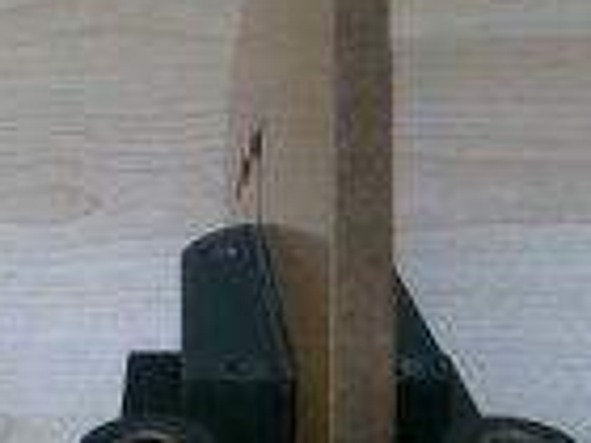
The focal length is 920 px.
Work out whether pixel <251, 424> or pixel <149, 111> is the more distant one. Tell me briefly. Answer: Of pixel <251, 424> and pixel <149, 111>, the more distant from the viewpoint is pixel <149, 111>.
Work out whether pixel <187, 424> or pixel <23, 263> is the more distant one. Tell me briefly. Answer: Of pixel <187, 424> and pixel <23, 263>, the more distant from the viewpoint is pixel <23, 263>.
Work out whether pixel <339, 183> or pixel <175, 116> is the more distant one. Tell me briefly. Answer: Of pixel <339, 183> and pixel <175, 116>, the more distant from the viewpoint is pixel <175, 116>.
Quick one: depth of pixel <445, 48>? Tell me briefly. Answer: The distance from the camera to pixel <445, 48> is 228 millimetres.
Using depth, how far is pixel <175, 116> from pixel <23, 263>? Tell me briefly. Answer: Measured in 3D, the distance from pixel <175, 116> to pixel <23, 263> is 54 millimetres.
